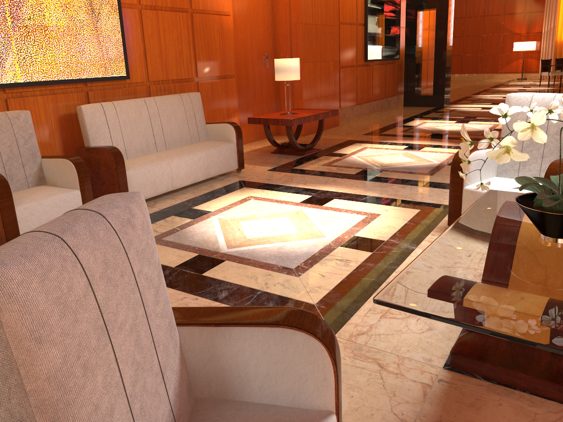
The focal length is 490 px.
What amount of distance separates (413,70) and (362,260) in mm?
9551

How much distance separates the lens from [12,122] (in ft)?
12.3

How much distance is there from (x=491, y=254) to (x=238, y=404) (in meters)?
1.16

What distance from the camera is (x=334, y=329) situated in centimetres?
235

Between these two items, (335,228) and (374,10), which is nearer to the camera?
(335,228)

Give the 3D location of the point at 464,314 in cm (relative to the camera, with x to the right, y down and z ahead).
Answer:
(56, 38, 150)

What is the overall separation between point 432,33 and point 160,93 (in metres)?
10.8

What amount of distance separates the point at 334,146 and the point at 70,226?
6244 mm

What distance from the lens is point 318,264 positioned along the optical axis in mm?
3103

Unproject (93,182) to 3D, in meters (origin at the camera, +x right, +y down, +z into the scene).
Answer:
(-1.70, -0.08, 4.42)

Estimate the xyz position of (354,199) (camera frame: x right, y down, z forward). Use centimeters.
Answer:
(67, 8, 445)

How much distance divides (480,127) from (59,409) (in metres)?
8.49

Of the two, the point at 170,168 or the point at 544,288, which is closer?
the point at 544,288

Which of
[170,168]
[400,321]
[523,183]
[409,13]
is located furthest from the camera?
[409,13]

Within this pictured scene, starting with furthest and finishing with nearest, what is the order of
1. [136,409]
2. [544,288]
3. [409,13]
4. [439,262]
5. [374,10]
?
[409,13] → [374,10] → [439,262] → [544,288] → [136,409]

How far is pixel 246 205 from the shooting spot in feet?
14.5

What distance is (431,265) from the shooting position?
1848mm

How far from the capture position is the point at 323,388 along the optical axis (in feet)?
4.24

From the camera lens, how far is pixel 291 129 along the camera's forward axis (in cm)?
632

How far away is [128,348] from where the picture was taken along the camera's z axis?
1.05m

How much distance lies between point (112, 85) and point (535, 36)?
20.1 m

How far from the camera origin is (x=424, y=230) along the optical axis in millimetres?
3607

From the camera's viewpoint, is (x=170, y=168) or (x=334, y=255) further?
(x=170, y=168)
